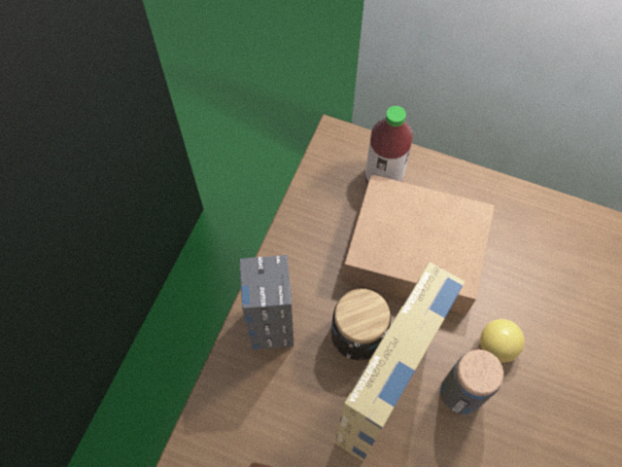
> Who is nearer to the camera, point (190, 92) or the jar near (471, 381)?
the jar near (471, 381)
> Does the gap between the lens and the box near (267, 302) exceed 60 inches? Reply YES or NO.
NO
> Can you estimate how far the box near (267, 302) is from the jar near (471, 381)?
approx. 11.9 inches
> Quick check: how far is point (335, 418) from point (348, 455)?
approx. 2.3 inches
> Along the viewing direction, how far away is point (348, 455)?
approx. 39.5 inches
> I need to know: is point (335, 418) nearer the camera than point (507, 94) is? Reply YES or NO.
YES
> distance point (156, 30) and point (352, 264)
approx. 58.4 inches
